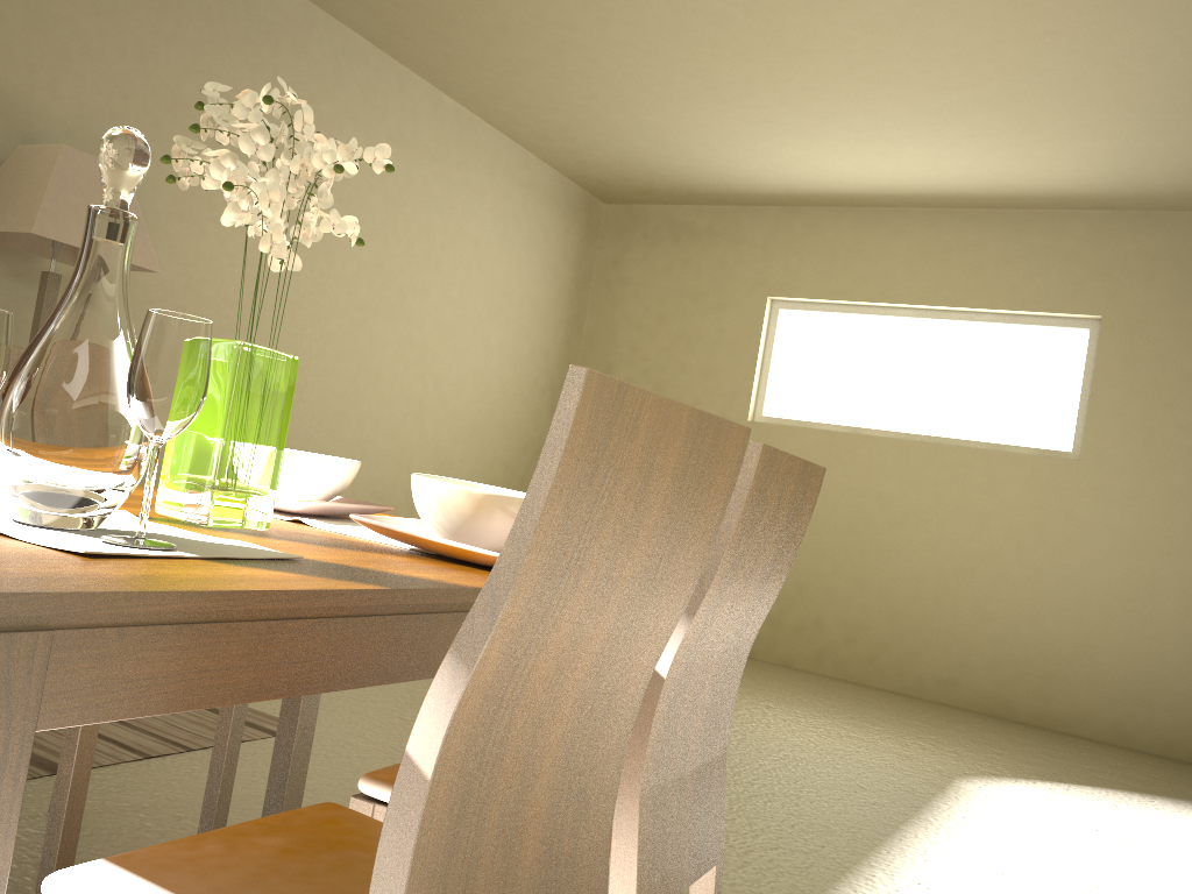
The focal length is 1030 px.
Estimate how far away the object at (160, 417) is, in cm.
103.4
